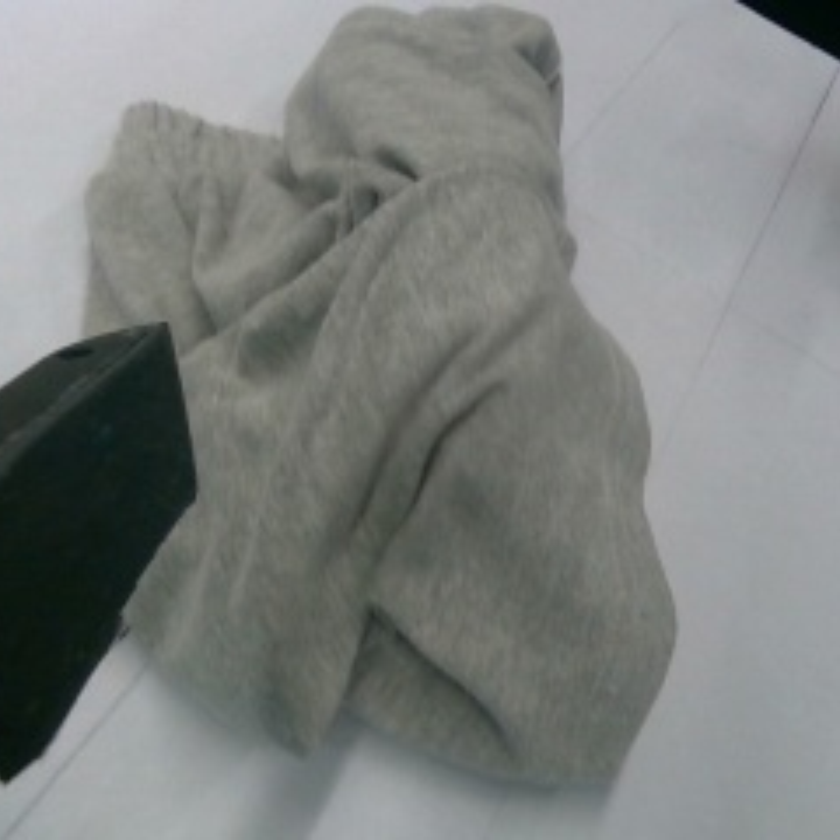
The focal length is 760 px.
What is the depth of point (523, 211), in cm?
19.0
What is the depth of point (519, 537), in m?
0.17
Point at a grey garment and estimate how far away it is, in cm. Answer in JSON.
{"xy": [404, 572], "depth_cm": 16.6}
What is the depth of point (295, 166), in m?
0.20
